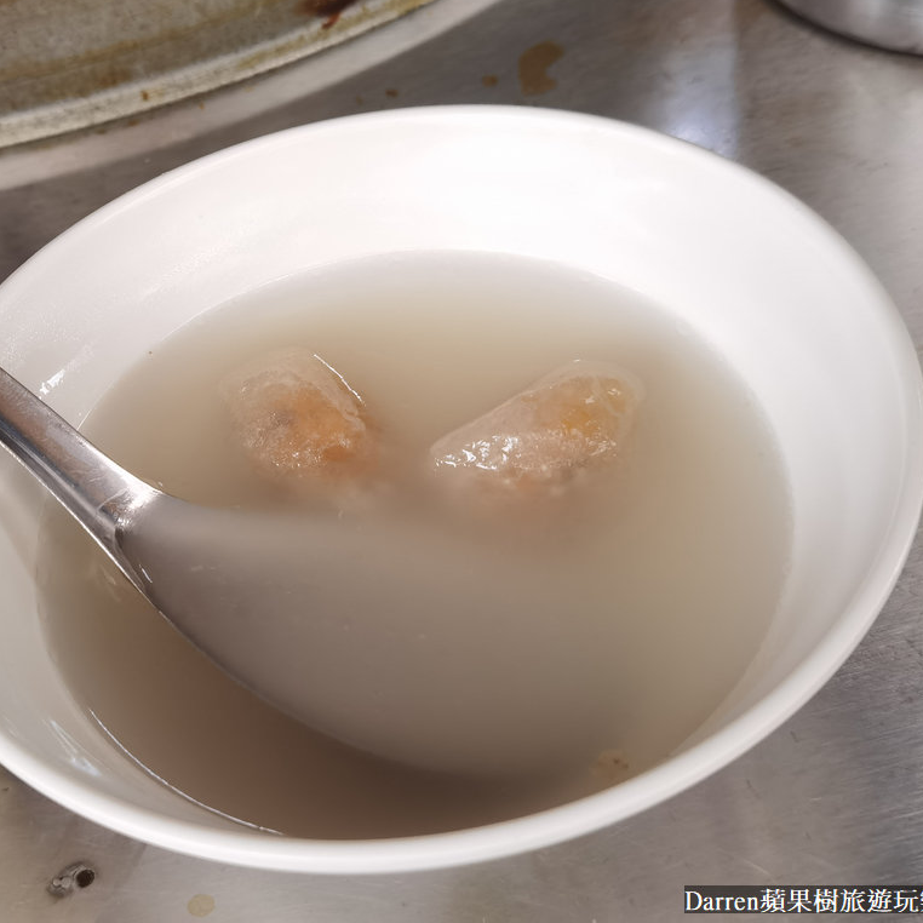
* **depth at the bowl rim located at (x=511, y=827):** 18cm
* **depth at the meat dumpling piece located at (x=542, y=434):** 25cm
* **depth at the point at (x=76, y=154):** 32cm
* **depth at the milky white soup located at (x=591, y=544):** 24cm
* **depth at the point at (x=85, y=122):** 33cm
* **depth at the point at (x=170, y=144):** 32cm
